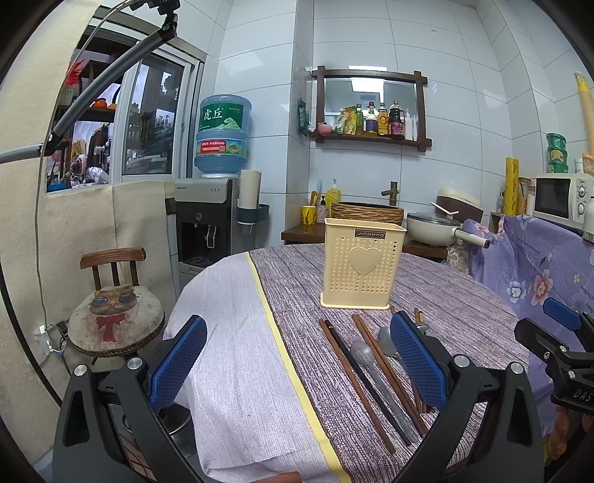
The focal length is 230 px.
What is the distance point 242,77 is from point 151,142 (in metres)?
0.621

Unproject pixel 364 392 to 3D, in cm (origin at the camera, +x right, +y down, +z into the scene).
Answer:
(7.5, 16.1, 21.1)

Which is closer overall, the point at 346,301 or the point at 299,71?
the point at 346,301

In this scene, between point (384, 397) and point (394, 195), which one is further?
point (394, 195)

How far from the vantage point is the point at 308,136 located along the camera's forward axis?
4.384 ft

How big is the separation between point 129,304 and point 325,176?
50.25 inches

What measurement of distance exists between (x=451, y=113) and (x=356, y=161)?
30.83 inches

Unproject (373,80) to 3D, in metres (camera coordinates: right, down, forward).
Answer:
(0.498, -1.117, 1.134)

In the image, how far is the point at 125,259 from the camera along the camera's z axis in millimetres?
605

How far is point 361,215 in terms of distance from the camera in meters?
0.986

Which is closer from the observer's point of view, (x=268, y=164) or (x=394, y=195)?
(x=268, y=164)

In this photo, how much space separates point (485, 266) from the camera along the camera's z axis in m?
0.726

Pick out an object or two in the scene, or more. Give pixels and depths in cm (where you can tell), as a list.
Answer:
- white cloth (230,334): 30.7 cm
- cat cushion (115,316): 43.9 cm
- water dispenser (212,223)
- cream perforated utensil holder (362,264): 37.8 cm

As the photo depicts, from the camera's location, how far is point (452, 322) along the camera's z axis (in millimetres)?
338

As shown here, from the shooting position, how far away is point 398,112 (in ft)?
3.504

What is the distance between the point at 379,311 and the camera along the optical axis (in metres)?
0.393

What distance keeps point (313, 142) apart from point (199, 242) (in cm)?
94.8

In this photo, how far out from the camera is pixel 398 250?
368mm
